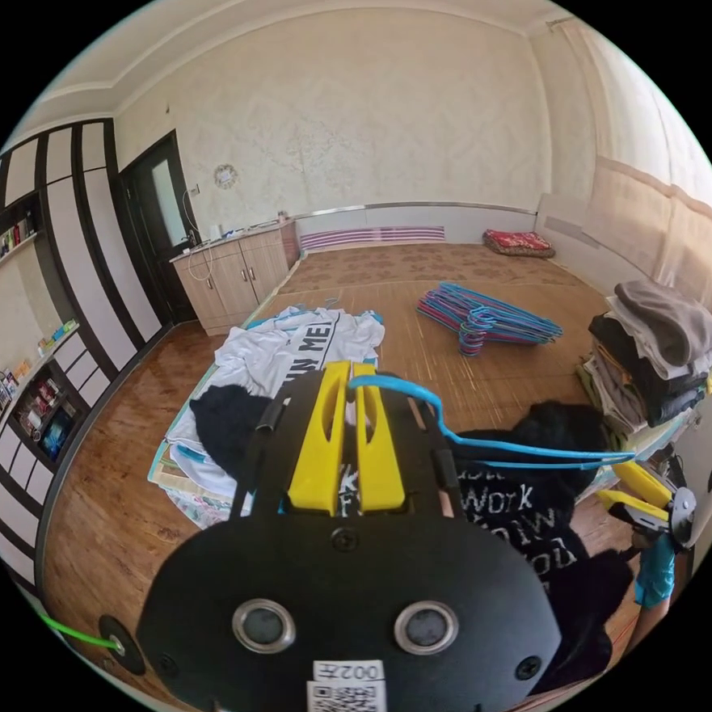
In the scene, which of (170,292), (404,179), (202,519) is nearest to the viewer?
(202,519)

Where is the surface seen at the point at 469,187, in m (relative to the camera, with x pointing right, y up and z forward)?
(0.965, 1.443, 1.492)

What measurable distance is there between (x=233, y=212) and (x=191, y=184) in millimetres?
610

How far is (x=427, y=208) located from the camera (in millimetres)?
1651

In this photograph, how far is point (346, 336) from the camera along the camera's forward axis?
28.85 inches

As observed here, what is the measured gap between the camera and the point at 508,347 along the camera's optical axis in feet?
2.09

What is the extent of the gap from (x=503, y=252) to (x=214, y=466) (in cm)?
207.6

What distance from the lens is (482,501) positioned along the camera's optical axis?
302mm

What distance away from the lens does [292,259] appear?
1.73 m

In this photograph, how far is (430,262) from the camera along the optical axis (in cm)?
137.9

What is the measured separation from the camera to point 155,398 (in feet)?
4.85

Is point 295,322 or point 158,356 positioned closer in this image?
point 295,322

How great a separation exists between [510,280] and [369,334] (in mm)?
965

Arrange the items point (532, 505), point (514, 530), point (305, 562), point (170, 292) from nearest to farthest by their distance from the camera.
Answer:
point (305, 562), point (514, 530), point (532, 505), point (170, 292)

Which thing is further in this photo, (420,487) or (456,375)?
(456,375)

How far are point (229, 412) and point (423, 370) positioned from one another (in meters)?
0.51

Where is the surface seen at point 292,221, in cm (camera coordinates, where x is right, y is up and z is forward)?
(-53.6, 113.9, 169.1)

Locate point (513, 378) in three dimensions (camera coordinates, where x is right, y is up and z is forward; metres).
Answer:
(0.428, -0.060, 0.531)

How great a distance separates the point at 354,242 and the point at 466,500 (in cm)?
196.9

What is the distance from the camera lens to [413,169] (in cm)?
146.1

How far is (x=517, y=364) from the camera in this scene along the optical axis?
22.39 inches

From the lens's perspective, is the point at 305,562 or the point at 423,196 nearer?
the point at 305,562

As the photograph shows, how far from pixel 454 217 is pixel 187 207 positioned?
2568 mm
